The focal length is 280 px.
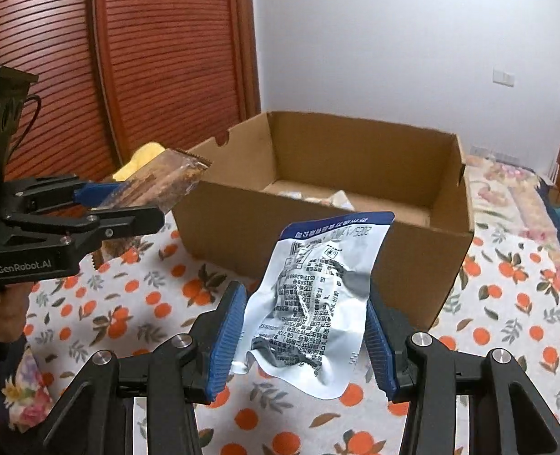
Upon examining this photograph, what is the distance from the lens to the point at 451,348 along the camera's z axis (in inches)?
8.22

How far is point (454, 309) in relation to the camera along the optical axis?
0.243 metres

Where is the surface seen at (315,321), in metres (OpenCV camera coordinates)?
(0.012, 0.034, 0.098)

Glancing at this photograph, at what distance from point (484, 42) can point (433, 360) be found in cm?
213.0

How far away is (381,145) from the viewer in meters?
0.376

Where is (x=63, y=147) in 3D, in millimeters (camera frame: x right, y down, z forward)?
(-663, -228, 635)

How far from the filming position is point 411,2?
1.278 meters

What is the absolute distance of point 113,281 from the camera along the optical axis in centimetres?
32.1

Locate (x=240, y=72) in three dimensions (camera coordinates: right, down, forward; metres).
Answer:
(-0.202, -0.743, 1.197)

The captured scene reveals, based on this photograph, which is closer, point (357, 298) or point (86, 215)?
point (357, 298)

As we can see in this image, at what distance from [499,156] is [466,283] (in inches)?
79.61

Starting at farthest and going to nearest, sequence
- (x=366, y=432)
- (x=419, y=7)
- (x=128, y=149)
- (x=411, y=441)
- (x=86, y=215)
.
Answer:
1. (x=419, y=7)
2. (x=128, y=149)
3. (x=366, y=432)
4. (x=86, y=215)
5. (x=411, y=441)

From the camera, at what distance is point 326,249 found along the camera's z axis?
0.382ft

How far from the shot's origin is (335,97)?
199.4 cm

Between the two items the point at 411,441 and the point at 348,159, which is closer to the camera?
the point at 411,441

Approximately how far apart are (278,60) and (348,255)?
7.723ft

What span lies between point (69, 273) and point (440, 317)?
0.303 m

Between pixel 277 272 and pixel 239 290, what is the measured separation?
0.025 meters

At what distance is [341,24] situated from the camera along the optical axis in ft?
5.290

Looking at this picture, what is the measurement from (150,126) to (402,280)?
0.964 meters

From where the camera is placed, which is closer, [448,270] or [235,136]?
[448,270]

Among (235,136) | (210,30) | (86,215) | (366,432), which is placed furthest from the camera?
(210,30)

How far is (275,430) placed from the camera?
0.177 m
